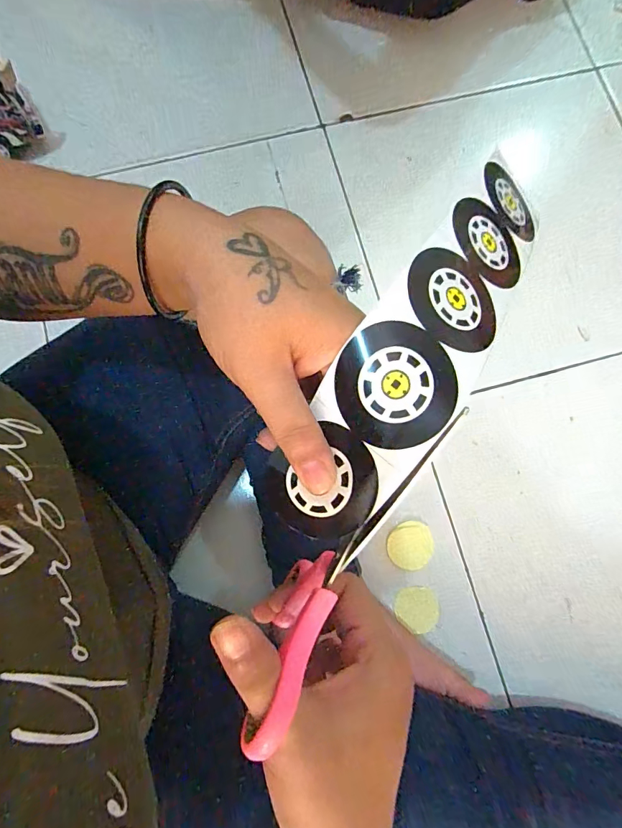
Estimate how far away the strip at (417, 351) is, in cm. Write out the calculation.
Edges: (532, 215), (288, 525)
Real size ≈ 17.6 cm
Size in pixels = √((532 − 288)² + (525 − 215)²) = 395 px
Focal length ≈ 420 px
Distance = focal length × real size / size in pixels = 420 × 17.6 / 395 = 18.7 cm
